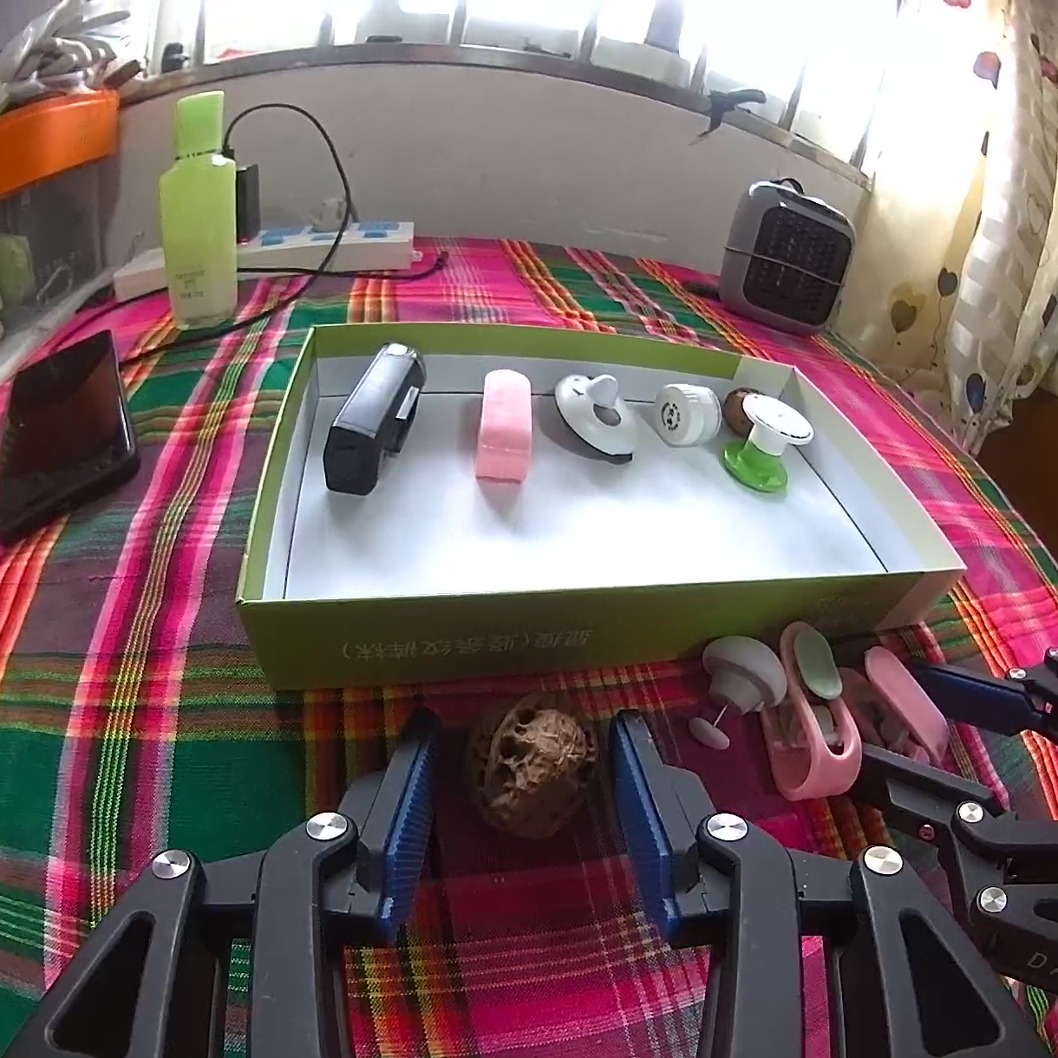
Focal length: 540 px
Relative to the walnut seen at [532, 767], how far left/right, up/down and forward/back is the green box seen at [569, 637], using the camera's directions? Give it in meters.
right by 0.009 m / up by 0.023 m / forward by 0.026 m
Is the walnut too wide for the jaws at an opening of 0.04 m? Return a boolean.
false
